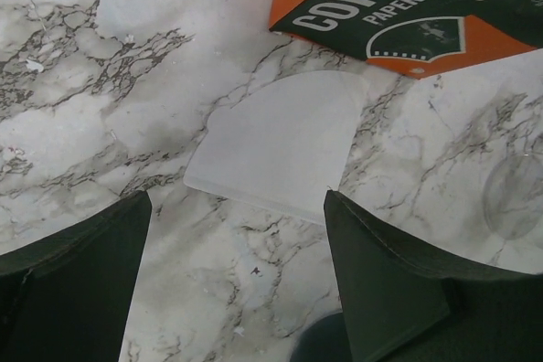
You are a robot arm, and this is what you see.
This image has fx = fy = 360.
how far left-right is the marble at column 105, row 39 relative to the hand Probably 8.2 centimeters left.
Quick one: lateral offset from the jaws to the carton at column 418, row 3? Around 8.9 centimeters right.
